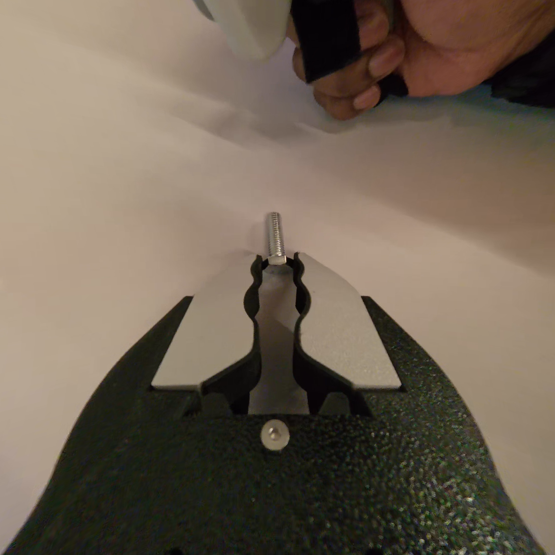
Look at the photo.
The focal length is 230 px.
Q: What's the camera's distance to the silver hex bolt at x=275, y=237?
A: About 13.6 centimeters.
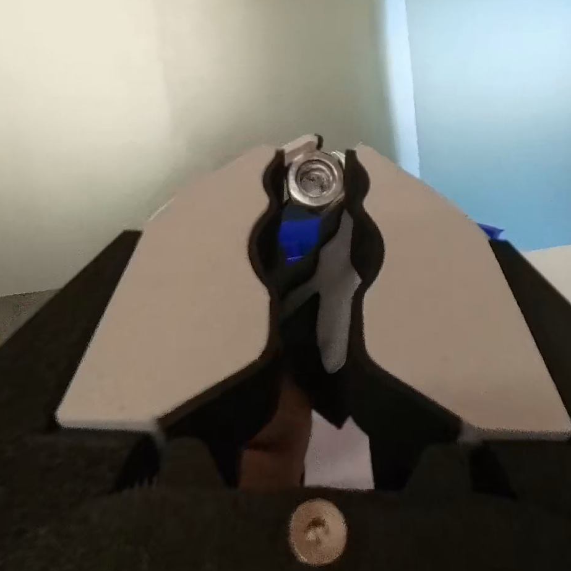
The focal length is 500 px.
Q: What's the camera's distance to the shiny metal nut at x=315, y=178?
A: About 14.2 centimeters.
